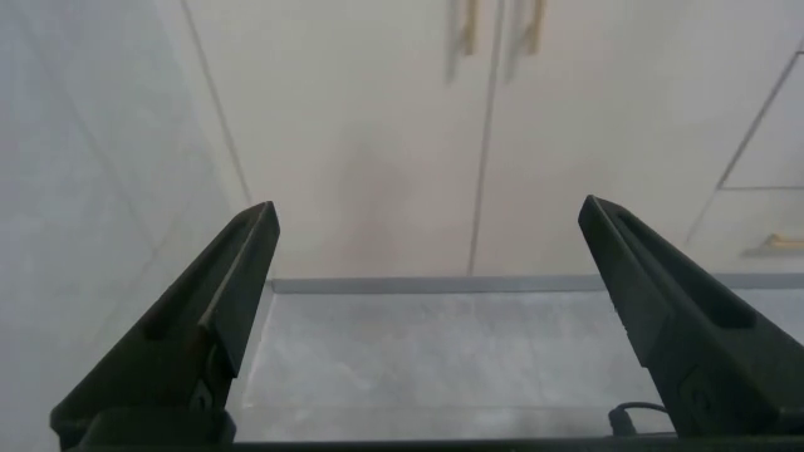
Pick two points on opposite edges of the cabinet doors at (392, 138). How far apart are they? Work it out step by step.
True size ≈ 36.6 cm
Endpoints: (235, 138), (481, 138)
Apparent size = 481 − 235 = 246 px
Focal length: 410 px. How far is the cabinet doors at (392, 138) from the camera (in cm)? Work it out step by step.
Distance = focal length × true size / apparent size = 410 × 36.6 / 246 = 61.0 cm
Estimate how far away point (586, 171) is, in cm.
65.6
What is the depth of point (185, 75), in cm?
54.7
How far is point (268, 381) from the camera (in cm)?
73.7
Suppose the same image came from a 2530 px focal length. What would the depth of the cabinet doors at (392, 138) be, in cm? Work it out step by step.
Distance = focal length × true size / apparent size = 2530 × 36.6 / 246 = 376.4 cm
